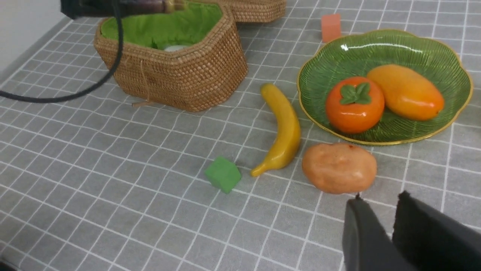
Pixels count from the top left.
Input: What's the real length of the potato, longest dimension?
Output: 0.093 meters.
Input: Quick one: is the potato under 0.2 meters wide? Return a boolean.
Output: True
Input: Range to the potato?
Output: 0.426 meters.
